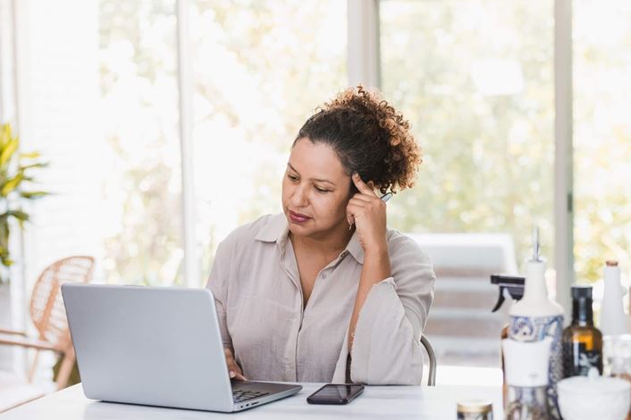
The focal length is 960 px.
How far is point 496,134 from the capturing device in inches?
174

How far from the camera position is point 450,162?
14.6ft

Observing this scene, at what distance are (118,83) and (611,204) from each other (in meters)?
2.55

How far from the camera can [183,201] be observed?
189 inches

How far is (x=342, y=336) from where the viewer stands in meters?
2.31

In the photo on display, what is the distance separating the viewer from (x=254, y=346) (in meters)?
2.34

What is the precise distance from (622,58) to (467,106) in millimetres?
715

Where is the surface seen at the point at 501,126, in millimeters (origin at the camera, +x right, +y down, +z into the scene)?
(855, -384, 4402)

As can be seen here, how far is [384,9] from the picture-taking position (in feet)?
14.8

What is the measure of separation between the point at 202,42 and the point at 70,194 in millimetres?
1116

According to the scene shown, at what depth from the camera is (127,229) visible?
504 centimetres

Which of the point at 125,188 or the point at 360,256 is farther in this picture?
the point at 125,188

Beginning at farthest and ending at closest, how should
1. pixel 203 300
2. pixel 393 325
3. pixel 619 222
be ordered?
pixel 619 222, pixel 393 325, pixel 203 300

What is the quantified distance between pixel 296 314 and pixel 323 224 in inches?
9.1

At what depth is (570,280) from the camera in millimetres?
4311

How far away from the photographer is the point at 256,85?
15.5 feet

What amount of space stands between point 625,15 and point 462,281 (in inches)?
54.9

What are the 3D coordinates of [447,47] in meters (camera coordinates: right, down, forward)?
(0.61, -0.76, 4.46)

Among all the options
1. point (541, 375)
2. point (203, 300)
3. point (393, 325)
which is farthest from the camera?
point (393, 325)

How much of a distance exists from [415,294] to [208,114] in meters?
2.69

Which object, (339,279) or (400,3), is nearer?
(339,279)

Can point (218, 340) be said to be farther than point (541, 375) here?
Yes

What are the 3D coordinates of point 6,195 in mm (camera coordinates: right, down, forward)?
(-1481, -68, 4645)
